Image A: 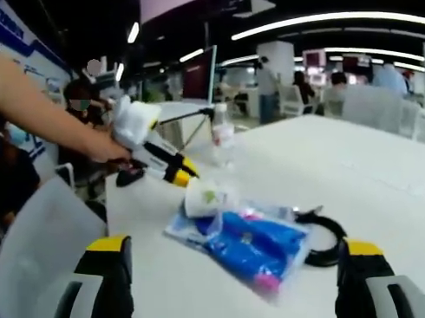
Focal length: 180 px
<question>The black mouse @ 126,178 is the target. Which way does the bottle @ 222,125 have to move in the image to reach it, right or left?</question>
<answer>Left</answer>
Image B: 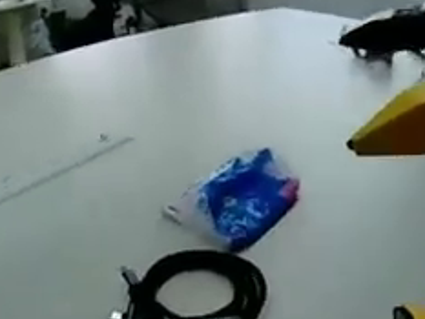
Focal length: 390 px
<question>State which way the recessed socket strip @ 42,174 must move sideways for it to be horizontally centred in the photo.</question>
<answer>Right</answer>
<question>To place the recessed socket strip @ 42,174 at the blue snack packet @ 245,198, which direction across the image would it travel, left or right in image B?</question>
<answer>Right</answer>
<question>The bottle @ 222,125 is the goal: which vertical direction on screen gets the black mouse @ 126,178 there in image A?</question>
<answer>Up</answer>
